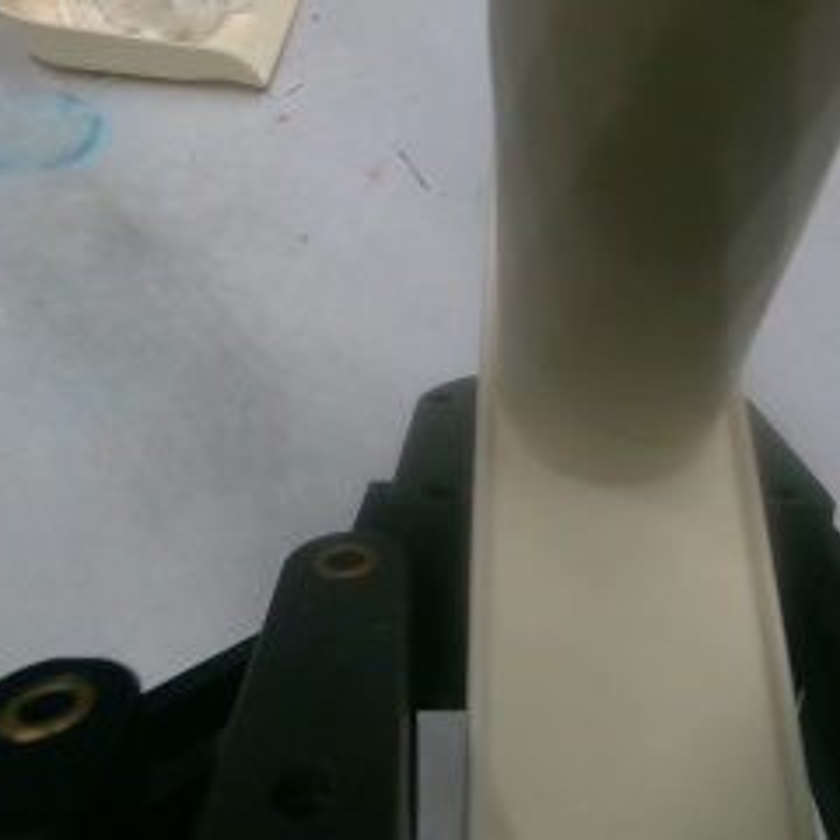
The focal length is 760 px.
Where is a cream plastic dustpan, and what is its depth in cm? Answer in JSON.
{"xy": [236, 54], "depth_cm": 27.0}
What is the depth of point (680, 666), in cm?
7.0
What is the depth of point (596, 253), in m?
0.064
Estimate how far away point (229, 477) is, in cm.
19.6
